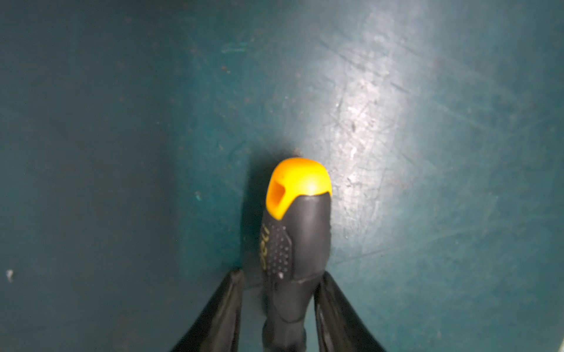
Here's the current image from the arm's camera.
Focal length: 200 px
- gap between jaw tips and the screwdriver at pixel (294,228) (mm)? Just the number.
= 40
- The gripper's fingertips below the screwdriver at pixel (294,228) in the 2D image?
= yes
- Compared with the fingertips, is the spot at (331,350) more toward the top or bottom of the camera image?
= bottom
